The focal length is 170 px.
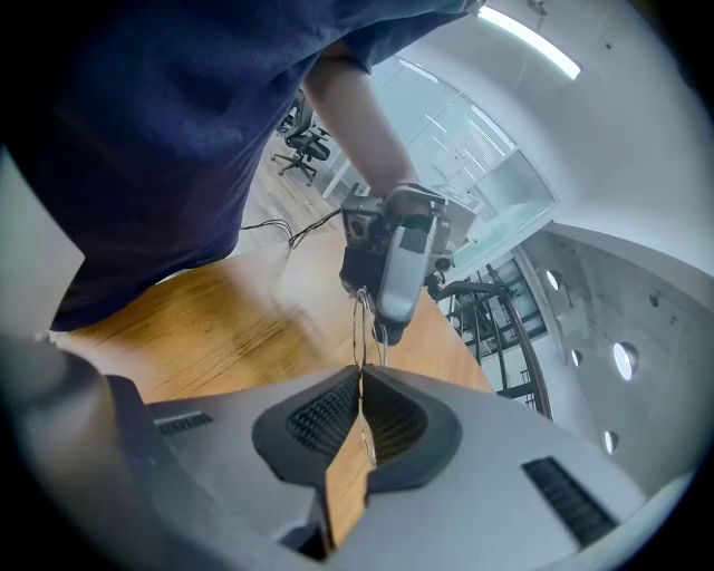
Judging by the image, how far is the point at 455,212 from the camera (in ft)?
0.49

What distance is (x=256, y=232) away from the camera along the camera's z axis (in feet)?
3.94

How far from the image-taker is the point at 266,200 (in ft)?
4.69

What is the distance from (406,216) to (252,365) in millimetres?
247

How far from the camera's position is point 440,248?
0.17 metres

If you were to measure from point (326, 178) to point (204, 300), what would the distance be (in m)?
2.87

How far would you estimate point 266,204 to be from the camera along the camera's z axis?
140.3cm

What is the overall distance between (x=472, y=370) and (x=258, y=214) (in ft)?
5.87

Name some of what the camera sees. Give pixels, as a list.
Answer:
- glasses (360, 323)

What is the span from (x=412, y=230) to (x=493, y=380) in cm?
686.2

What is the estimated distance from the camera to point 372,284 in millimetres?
170

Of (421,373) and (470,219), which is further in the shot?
(421,373)

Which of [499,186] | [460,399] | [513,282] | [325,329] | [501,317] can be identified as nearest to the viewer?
[460,399]

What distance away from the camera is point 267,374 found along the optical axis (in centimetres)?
18.3

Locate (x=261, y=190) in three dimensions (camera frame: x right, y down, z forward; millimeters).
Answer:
(-1013, -971, 1455)

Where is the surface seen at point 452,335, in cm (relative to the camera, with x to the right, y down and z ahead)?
(33.2, 18.3, 55.2)

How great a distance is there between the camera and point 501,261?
4.27 metres

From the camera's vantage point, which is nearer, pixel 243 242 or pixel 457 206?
pixel 457 206
